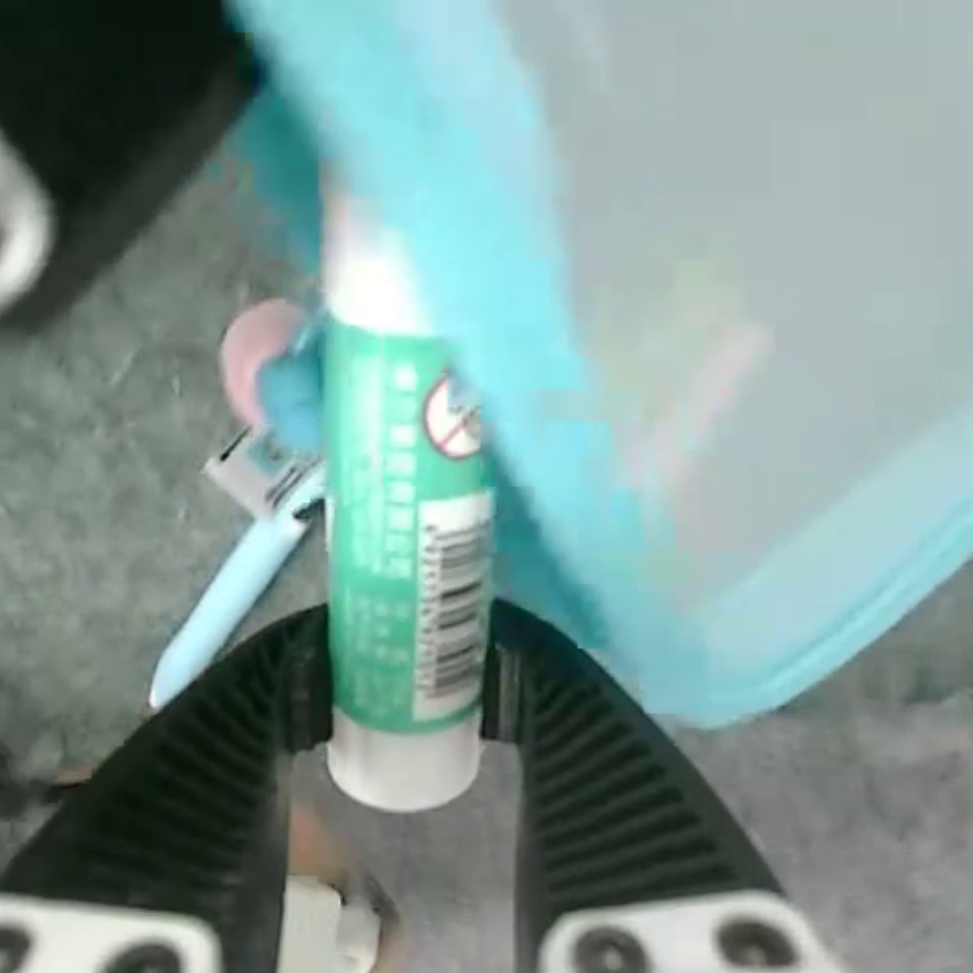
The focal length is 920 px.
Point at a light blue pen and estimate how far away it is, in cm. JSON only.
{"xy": [256, 558], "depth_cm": 22.4}
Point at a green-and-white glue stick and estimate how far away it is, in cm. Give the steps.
Position in the image: (410, 491)
Edges: (330, 502), (494, 500)
Apparent size = sqrt((494 - 330)**2 + (502 - 500)**2) = 164 px
Actual size ~ 2.0 cm
Depth = focal length * actual size / apparent size = 920 * 2.0 / 164 = 11.2 cm
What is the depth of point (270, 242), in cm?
19.7
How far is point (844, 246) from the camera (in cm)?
19.4
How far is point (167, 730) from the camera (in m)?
0.100
